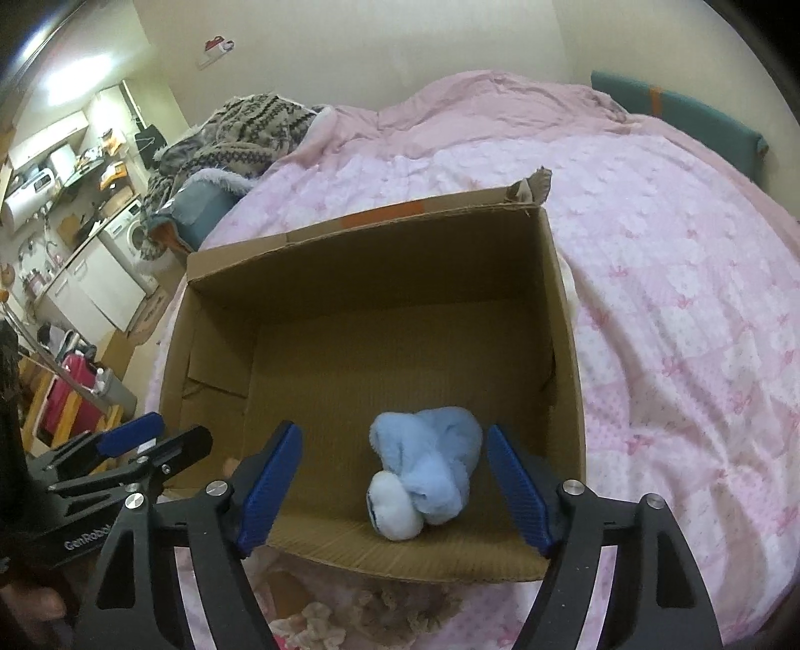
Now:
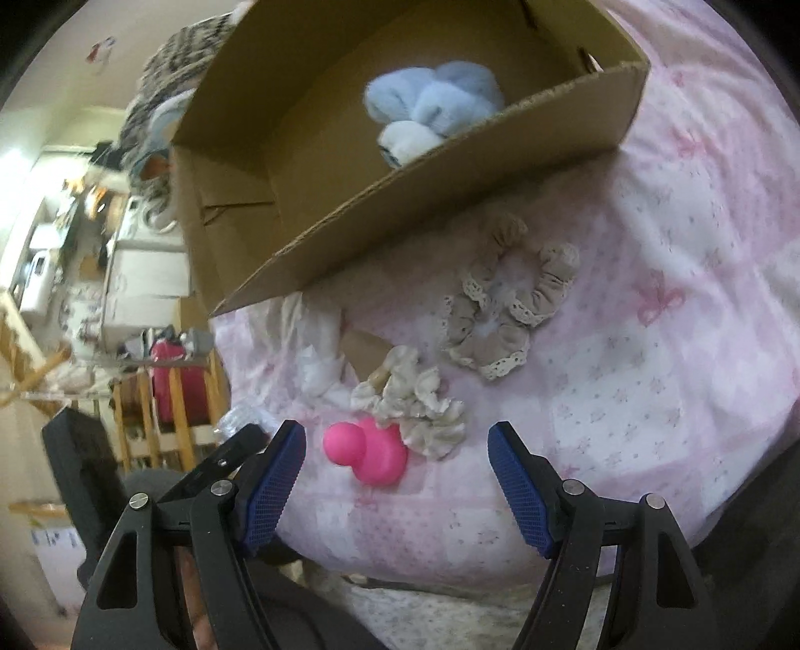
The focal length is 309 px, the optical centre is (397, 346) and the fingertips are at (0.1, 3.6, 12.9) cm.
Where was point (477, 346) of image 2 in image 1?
[378, 632]
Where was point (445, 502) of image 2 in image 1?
out of view
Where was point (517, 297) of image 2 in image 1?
[418, 618]
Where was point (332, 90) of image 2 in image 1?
[344, 338]
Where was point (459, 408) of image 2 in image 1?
out of view
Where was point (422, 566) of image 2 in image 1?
out of view
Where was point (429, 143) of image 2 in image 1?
[406, 522]
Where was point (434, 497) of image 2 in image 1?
out of view
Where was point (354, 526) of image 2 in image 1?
out of view
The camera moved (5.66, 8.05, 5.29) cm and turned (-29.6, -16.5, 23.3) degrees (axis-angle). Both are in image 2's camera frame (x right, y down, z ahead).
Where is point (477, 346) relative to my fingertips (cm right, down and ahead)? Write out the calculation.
In image 1: (378, 632)
Lens distortion: too large to triangulate
Depth by eye ≈ 14.4 cm
Right of the camera = (x - centre x) · depth / focal length = (477 - 397) · 14.4 / 309 = 3.7 cm
Down from the camera = (y - centre y) · depth / focal length = (346 - 346) · 14.4 / 309 = 0.0 cm
From the fingertips = (right, down, depth) - fingertips = (3.7, 0.0, 14.4) - (0.1, 3.6, 12.9) = (3.6, -3.6, 1.5) cm
Between the fingers? no
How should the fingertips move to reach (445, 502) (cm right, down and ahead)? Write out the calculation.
In image 1: out of view, so can't triangulate
Depth by eye ≈ 15.0 cm
Right of the camera ≈ 2.6 cm
Down from the camera ≈ 8.4 cm
From the fingertips = (right, down, depth) - fingertips = (2.6, 8.4, 15.0) - (0.1, 3.6, 12.9) = (2.5, 4.8, 2.1) cm
Between the fingers? no
